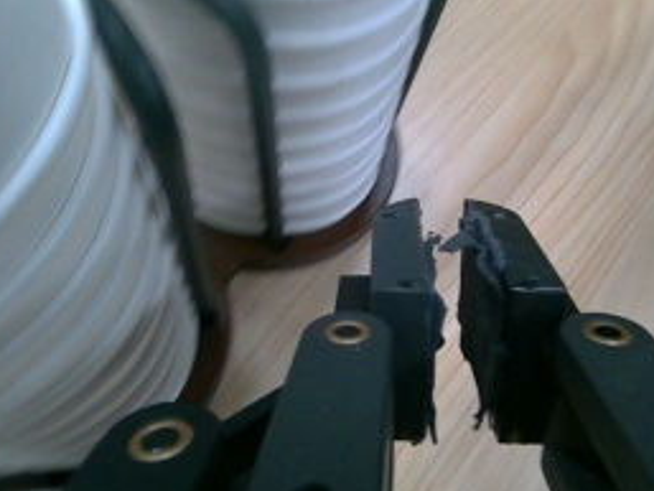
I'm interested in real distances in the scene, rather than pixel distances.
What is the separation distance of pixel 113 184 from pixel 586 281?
0.649 feet

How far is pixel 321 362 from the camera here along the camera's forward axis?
66 millimetres

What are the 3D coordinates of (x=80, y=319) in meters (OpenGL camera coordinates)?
(-0.043, -0.013, -0.101)

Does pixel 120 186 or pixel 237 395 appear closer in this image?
pixel 120 186

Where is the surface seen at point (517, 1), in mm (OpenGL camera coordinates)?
(106, 136, -293)

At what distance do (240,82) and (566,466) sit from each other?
102 millimetres

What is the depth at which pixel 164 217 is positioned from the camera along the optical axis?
12.6 centimetres

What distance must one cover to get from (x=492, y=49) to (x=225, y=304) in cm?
18.8

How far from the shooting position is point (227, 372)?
0.199 meters

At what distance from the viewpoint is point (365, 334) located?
7.2cm

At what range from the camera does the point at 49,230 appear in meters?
0.081

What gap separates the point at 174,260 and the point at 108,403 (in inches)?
1.45

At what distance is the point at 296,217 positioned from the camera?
0.197 m

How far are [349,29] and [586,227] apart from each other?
16.6 centimetres

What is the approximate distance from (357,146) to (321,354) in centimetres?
11.6

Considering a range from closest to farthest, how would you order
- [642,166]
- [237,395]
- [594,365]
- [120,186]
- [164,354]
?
[594,365], [120,186], [164,354], [237,395], [642,166]

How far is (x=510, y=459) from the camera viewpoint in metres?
0.194

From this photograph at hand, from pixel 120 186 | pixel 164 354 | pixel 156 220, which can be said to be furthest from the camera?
pixel 164 354

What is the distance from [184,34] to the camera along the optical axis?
120mm

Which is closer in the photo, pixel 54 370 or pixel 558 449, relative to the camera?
pixel 558 449

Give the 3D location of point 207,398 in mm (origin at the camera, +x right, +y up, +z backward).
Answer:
(-39, -50, -187)

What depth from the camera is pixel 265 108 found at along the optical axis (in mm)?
131

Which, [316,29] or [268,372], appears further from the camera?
[268,372]
